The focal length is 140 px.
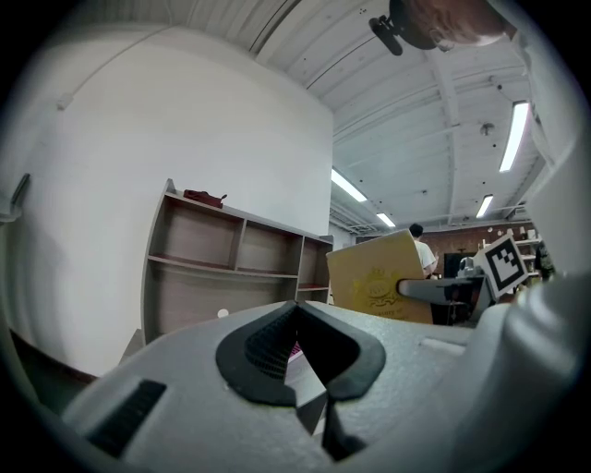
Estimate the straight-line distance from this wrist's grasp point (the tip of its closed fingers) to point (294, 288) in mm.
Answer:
600

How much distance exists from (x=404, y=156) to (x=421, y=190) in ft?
4.124

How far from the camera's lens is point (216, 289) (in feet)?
1.809

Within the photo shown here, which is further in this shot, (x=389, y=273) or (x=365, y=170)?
(x=365, y=170)

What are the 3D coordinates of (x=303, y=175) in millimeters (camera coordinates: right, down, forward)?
(58, -414, 930)

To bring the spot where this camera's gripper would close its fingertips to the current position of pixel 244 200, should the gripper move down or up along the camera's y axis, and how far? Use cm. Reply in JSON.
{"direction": "up", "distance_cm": 22.5}

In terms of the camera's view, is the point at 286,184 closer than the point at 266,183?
No

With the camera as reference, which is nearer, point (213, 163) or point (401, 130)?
point (213, 163)

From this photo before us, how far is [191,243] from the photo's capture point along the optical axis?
0.504 meters

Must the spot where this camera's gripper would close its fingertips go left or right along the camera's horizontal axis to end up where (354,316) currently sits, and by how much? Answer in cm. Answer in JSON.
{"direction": "right", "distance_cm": 3.0}

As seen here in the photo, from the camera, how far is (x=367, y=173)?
93.12 inches

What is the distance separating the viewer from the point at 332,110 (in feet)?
4.379

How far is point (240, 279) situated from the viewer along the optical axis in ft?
2.042

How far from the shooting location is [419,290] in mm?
141

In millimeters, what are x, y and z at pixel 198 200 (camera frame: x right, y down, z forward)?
(-343, -121, 428)

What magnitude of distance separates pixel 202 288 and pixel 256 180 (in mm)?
592

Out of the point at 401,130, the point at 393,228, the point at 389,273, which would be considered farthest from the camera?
the point at 393,228

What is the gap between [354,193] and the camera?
2355 millimetres

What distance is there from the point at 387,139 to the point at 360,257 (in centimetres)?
227.0

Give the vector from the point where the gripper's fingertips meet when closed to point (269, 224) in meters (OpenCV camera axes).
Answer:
(-0.122, -0.094, 0.493)

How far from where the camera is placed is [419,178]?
207.3 centimetres

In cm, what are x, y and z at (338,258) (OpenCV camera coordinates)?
(8.4, 4.7, 26.0)

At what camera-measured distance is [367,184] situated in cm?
268.4

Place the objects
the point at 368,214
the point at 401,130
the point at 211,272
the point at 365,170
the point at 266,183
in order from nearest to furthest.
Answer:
1. the point at 211,272
2. the point at 266,183
3. the point at 401,130
4. the point at 365,170
5. the point at 368,214

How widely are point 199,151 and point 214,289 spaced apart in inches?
25.66

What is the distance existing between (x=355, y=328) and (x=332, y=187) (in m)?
3.269

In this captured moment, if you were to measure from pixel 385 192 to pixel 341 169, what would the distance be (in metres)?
1.314
